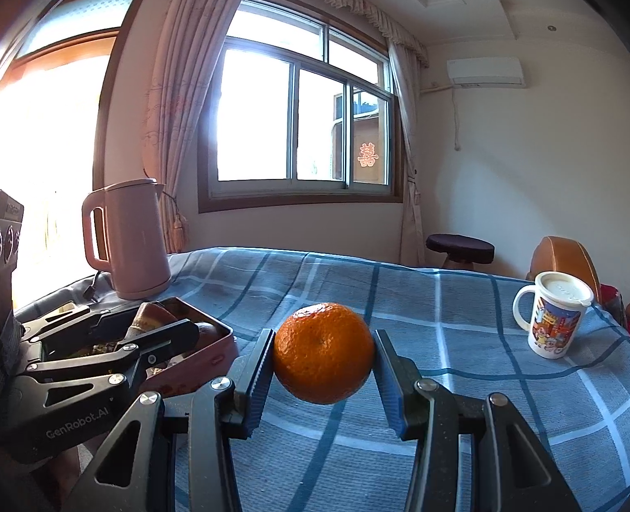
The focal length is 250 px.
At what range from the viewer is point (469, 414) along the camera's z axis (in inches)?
2.24

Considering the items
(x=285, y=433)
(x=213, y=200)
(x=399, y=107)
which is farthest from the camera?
(x=399, y=107)

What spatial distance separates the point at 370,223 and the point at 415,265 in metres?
0.689

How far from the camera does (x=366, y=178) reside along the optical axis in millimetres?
2090

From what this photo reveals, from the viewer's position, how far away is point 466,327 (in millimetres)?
299

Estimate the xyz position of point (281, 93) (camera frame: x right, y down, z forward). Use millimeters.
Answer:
(-223, -1046, 1363)

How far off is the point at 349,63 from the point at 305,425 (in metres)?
2.388

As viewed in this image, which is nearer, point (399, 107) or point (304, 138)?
point (304, 138)

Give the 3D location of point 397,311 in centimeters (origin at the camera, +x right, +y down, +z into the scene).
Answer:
(11.9, 7.9, 34.3)

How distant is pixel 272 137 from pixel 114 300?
132.6 cm

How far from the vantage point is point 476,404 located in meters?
0.060

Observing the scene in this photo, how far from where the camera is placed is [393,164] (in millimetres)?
2137

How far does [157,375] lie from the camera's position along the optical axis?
158mm

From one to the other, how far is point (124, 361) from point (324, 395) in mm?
91

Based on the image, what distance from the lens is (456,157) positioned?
2.020 metres

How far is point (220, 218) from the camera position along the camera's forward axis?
1.220 metres

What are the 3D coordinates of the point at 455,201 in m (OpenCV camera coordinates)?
(1.355, -0.549, 2.131)

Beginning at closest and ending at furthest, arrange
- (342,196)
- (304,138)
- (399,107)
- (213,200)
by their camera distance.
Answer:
1. (213,200)
2. (304,138)
3. (342,196)
4. (399,107)

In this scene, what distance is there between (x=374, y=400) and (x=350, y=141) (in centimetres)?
187.7

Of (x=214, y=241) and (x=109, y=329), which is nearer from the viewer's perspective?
(x=109, y=329)

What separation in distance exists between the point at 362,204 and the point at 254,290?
165.0 cm

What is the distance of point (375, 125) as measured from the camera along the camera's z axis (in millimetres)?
2028

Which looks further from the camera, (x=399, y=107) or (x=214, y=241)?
(x=399, y=107)
